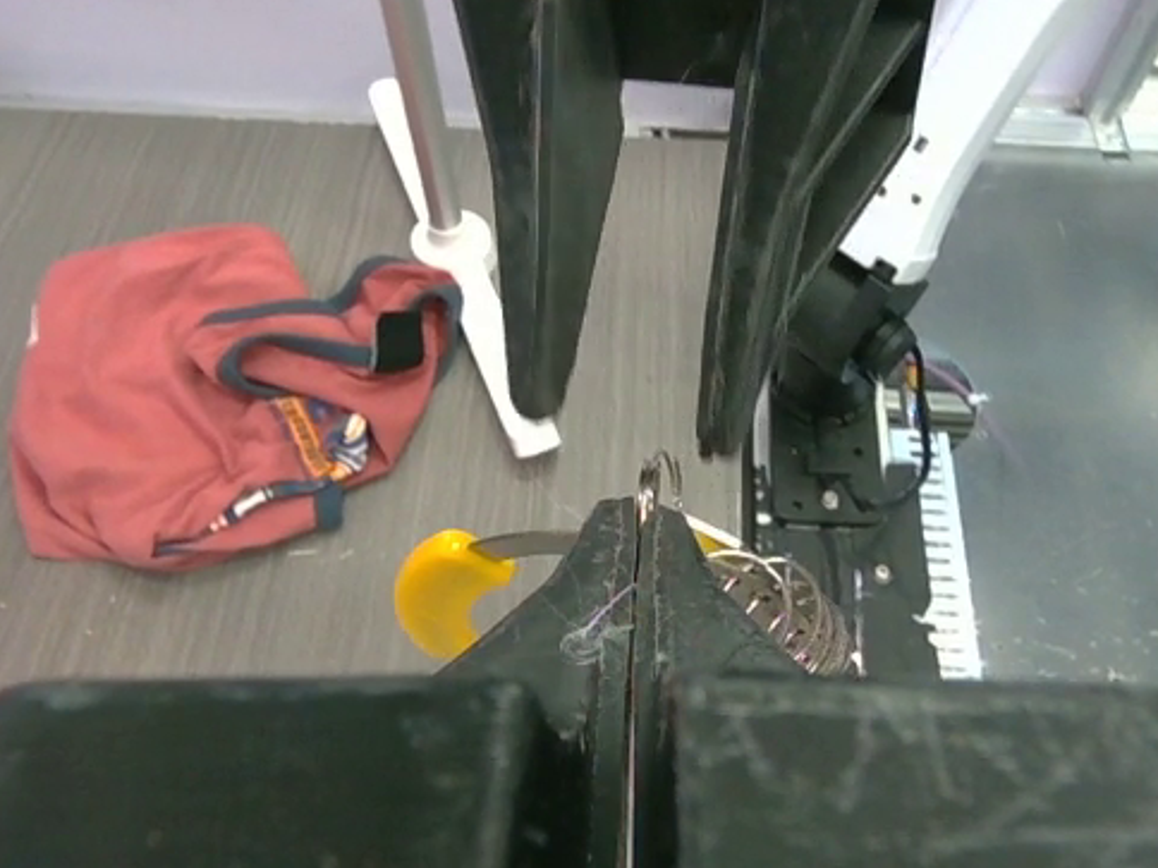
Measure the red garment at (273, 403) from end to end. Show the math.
Physical size ~ 25.6 cm
Opposite edges: (20, 378), (417, 418)
Apparent size = sqrt((417 - 20)**2 + (418 - 378)**2) = 399 px
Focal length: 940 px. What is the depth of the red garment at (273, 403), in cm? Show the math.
Distance from the camera = focal length * physical size / apparent size = 940 * 25.6 / 399 = 60.3 cm
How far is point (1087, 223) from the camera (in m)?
0.71
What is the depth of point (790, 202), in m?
0.13
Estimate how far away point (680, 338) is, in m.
0.65
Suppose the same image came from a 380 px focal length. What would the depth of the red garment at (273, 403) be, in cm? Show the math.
Distance from the camera = focal length * physical size / apparent size = 380 * 25.6 / 399 = 24.4 cm
